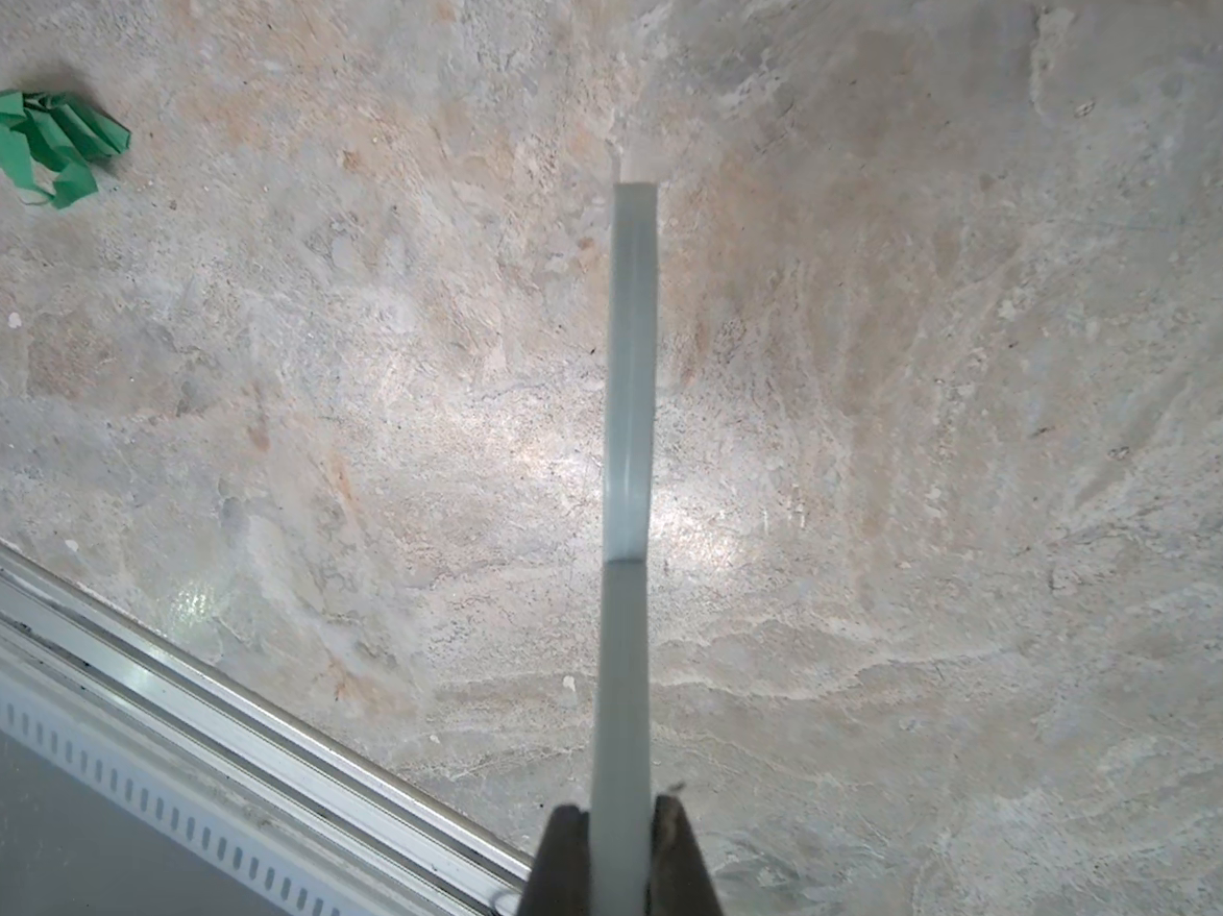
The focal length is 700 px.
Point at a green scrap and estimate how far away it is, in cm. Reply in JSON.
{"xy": [32, 128], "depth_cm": 27.1}
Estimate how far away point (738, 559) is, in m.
0.26
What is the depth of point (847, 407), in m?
0.23
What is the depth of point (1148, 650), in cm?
23.1
